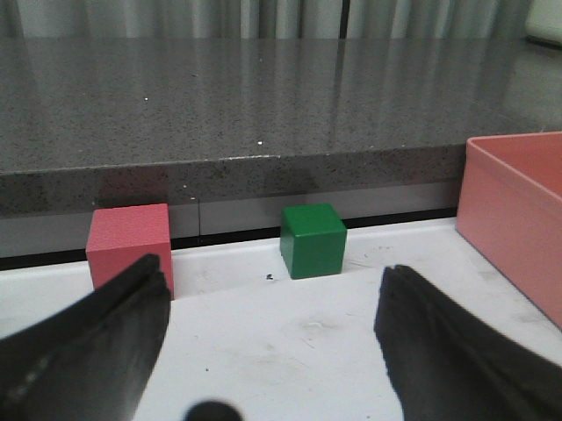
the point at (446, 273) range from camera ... 40.6cm.
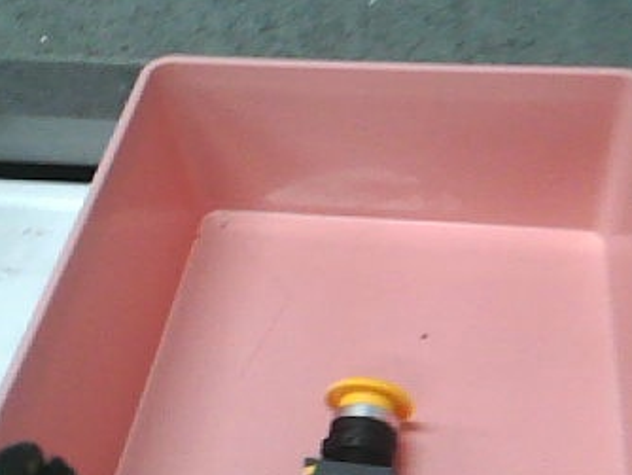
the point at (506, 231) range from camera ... 49.7cm.
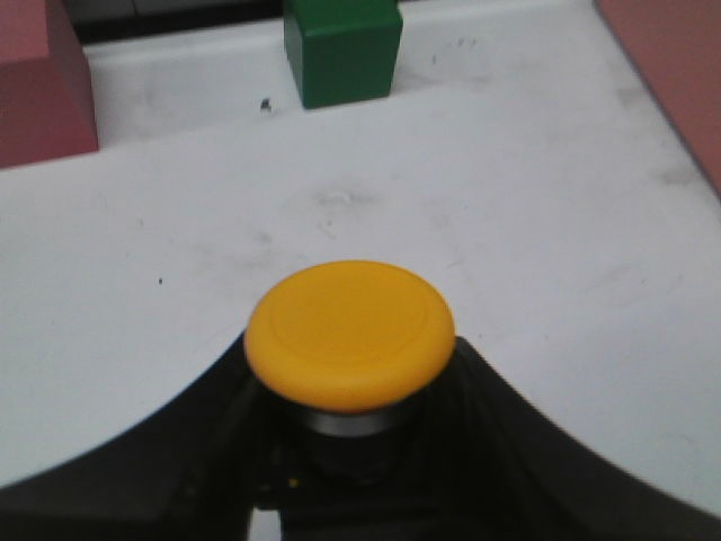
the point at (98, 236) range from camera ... 25.1cm.
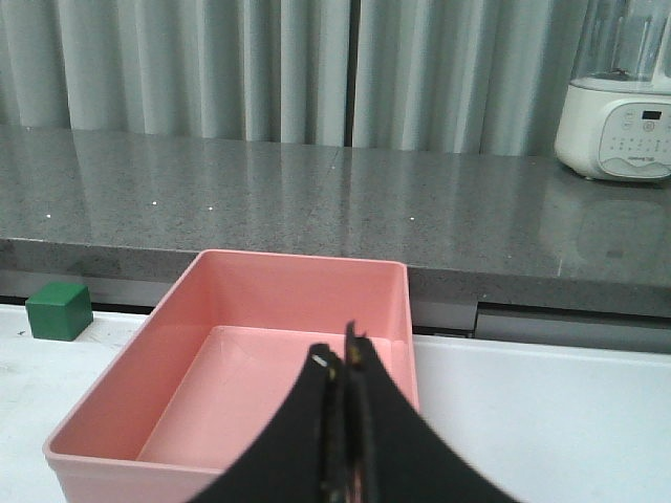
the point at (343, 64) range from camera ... 113.2cm.
